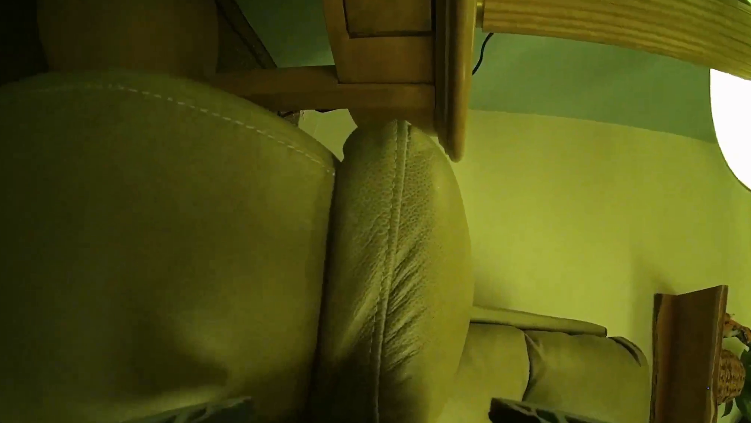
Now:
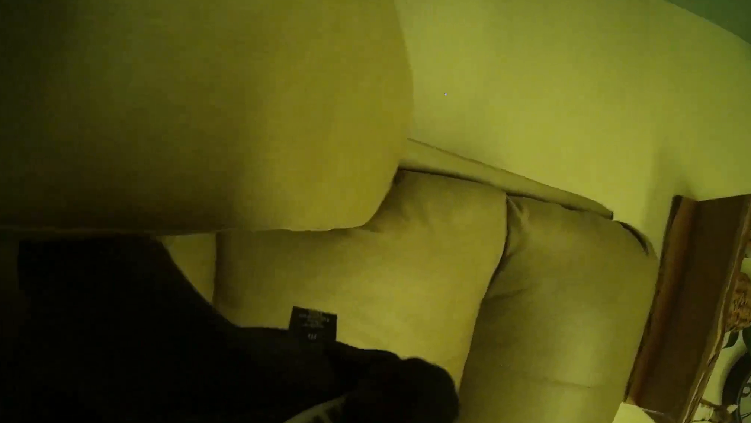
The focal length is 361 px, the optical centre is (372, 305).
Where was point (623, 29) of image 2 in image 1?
[592, 160]
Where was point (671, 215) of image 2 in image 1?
[655, 311]
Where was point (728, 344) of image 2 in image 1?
[724, 413]
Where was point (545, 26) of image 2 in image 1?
[526, 170]
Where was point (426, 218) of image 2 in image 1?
[471, 360]
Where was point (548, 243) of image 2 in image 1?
[561, 366]
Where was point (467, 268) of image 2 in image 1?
[504, 394]
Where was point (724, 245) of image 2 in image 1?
[704, 332]
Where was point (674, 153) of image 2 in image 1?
[649, 259]
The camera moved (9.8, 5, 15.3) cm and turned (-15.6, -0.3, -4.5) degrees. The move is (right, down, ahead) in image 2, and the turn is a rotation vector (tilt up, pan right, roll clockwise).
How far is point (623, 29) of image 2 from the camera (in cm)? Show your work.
Same point in image 1: (592, 160)
Lens distortion: too large to triangulate
Estimated depth ≈ 82.9 cm
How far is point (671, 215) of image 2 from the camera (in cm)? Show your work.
Same point in image 1: (655, 311)
Lens distortion: too large to triangulate
Estimated depth ≈ 89.2 cm
